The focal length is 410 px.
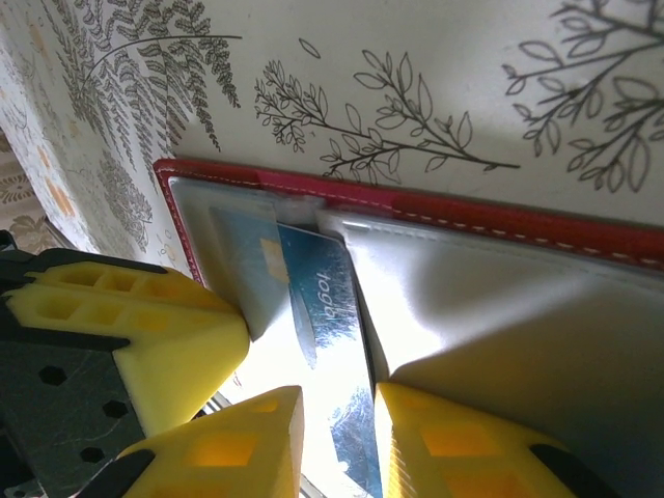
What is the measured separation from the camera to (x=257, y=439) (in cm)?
6.8

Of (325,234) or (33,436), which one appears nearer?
(325,234)

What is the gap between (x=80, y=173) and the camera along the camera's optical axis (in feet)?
0.843

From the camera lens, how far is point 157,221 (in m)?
0.184

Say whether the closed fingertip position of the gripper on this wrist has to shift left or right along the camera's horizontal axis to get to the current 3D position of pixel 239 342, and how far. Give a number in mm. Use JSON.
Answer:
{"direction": "left", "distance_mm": 32}

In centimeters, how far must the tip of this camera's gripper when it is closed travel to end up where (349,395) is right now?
1.2

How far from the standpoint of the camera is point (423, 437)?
6.9cm

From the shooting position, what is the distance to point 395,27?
0.059m

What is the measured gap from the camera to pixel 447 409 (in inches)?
2.97

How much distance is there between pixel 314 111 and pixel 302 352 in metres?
0.065

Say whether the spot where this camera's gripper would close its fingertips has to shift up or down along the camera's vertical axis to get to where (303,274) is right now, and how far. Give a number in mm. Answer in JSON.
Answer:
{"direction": "up", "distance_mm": 30}

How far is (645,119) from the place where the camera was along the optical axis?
0.043 meters

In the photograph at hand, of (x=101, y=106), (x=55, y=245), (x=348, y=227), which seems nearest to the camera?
(x=348, y=227)

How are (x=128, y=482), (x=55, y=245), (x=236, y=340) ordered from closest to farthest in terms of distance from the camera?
(x=128, y=482) < (x=236, y=340) < (x=55, y=245)

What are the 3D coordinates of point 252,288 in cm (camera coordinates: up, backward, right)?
(-1.2, -11.8, -2.4)

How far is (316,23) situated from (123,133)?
4.94 inches

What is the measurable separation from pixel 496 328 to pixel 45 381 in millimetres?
106

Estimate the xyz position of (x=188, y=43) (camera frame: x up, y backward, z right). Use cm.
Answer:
(5.1, -10.1, -3.7)

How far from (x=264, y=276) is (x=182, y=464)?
5.5 cm

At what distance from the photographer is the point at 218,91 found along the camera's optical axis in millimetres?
100

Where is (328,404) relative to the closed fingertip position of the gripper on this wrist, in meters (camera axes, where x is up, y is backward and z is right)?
(-0.009, -0.023, -0.003)

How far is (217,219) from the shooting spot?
4.52 inches

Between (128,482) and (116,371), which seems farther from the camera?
(116,371)

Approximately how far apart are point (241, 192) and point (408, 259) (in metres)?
0.050

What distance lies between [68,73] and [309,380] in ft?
0.576

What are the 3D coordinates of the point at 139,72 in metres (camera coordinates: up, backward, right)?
(0.056, -0.128, -0.062)

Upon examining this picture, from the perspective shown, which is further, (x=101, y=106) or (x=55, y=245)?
(x=55, y=245)
